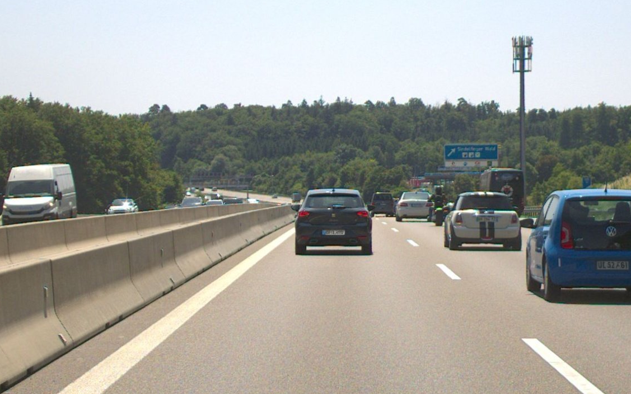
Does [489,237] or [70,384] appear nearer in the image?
[70,384]

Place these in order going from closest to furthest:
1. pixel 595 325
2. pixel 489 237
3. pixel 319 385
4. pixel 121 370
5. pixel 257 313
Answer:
pixel 319 385 → pixel 121 370 → pixel 595 325 → pixel 257 313 → pixel 489 237

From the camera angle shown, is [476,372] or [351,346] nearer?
[476,372]

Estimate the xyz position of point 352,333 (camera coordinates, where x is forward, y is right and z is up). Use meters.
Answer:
(19.54, 0.37, -1.38)

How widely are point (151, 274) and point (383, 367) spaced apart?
323 inches

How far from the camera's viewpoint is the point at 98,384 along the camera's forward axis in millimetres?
14570

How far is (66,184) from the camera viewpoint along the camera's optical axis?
7473cm

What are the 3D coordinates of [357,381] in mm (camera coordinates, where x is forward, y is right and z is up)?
(14804, 326, -1419)

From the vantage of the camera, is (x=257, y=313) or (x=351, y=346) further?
(x=257, y=313)

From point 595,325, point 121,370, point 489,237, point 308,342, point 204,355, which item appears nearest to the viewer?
point 121,370

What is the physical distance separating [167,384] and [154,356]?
2.46 meters

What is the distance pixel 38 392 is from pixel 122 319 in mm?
5723

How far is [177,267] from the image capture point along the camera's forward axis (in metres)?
26.8

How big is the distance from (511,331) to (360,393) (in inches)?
234

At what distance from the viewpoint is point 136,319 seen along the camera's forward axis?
2092 cm

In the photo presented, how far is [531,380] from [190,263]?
14.8 m

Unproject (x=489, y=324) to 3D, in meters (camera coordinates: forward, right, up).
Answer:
(20.70, 1.87, -1.37)

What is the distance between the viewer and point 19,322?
48.6ft

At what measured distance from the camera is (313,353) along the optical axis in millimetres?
17181

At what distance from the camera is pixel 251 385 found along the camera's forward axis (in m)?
14.6

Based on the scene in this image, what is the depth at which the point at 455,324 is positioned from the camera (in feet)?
67.2

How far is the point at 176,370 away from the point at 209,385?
120 cm

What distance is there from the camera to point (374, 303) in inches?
966
